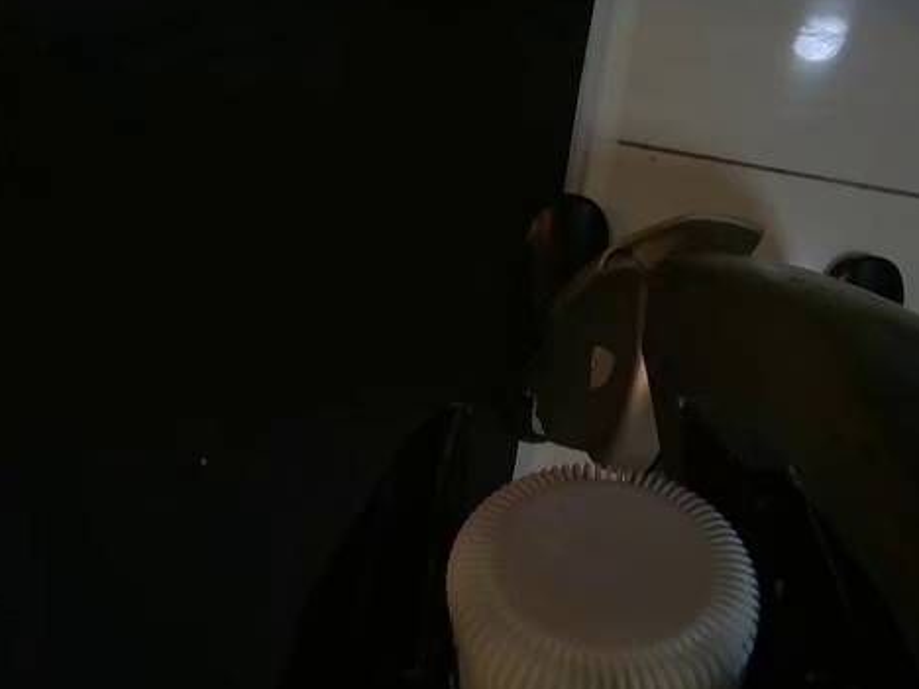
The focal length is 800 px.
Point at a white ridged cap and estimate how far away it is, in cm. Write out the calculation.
Pixel: (603, 591)
Edges: (454, 629), (755, 629)
Apparent span = 755 - 454 = 301 px
Real span ≈ 2.7 cm
Distance from the camera = focal length * real span / apparent span = 800 * 2.7 / 301 = 7.2 cm
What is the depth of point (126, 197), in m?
0.58
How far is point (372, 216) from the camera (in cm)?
59.7
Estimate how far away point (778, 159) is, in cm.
60.4
